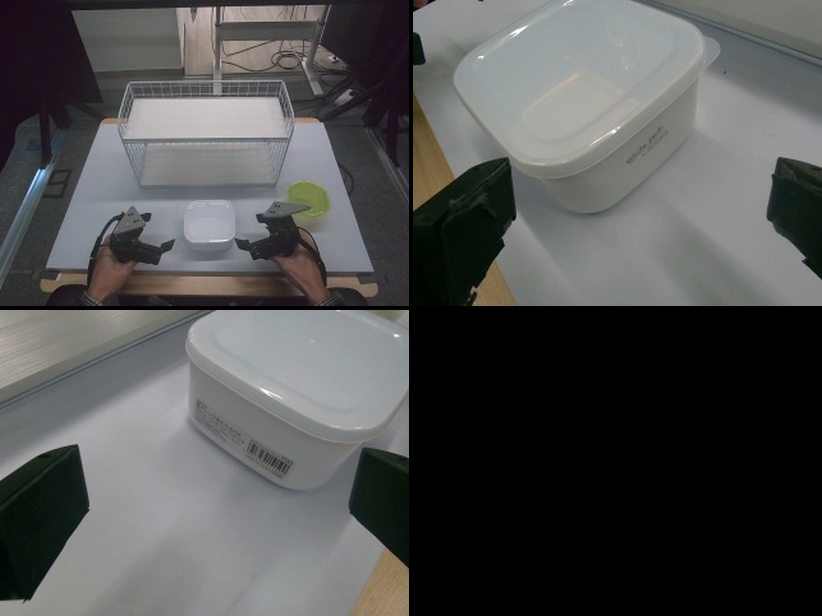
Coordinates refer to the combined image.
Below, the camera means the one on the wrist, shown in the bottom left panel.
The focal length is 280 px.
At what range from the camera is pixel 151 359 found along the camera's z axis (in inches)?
9.36

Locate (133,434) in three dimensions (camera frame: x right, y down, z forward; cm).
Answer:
(-4.8, -1.9, 18.7)

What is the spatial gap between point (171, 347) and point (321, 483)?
0.176 metres

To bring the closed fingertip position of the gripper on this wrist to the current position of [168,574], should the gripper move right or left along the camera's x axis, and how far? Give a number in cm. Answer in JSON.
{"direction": "left", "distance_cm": 2.6}

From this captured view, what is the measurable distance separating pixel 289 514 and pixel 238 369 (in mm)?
88

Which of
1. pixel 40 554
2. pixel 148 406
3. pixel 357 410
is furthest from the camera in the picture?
pixel 148 406

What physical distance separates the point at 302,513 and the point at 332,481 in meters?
0.036

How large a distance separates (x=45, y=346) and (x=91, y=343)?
0.034m

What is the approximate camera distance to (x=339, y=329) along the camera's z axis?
16.8 centimetres

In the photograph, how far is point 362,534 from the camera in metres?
0.162

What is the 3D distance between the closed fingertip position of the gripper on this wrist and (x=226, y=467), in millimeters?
68

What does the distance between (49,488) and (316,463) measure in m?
0.122

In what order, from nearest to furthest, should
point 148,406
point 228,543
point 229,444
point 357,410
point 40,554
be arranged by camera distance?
point 40,554
point 357,410
point 228,543
point 229,444
point 148,406

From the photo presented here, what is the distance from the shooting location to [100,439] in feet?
0.596

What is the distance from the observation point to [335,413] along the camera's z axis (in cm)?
12.4

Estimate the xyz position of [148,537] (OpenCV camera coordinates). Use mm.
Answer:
(-30, 40, 147)

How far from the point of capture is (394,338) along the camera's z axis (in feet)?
0.557

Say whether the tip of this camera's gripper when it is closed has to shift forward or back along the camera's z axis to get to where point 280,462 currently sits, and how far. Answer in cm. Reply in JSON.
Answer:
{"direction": "forward", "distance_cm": 4.5}

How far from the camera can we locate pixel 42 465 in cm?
7.8

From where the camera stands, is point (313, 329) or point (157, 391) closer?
point (313, 329)

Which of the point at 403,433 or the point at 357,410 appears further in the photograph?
the point at 403,433

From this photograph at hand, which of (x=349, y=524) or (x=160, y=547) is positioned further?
(x=349, y=524)

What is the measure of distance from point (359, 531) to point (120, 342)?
22.3cm

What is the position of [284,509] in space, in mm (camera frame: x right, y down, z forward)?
(48, 28, 166)

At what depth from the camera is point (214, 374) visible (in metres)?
0.141

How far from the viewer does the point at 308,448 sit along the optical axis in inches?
5.45

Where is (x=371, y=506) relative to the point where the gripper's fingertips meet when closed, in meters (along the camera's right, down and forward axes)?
(0.040, 0.011, -0.032)
